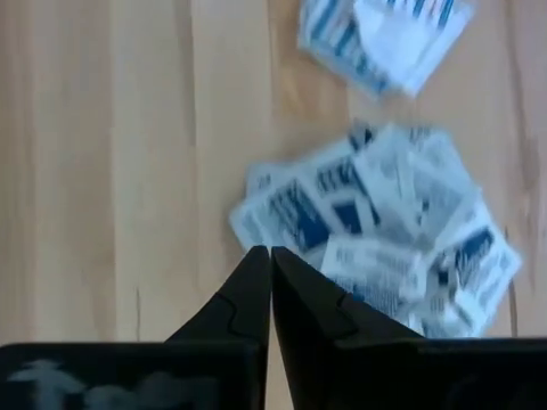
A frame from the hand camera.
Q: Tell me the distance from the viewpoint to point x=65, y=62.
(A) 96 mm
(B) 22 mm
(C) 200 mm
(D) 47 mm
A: (C)
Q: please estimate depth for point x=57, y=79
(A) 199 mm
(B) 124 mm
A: (A)
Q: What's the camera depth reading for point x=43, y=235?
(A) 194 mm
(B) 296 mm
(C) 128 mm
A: (A)
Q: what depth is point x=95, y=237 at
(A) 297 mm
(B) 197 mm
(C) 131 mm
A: (B)
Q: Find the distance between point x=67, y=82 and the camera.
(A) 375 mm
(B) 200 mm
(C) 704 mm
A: (B)
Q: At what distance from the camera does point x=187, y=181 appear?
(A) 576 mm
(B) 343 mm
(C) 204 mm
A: (C)
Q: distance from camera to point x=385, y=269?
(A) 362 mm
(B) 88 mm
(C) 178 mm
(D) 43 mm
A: (C)
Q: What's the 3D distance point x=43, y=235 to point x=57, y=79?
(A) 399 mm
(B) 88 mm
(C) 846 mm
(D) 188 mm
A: (B)
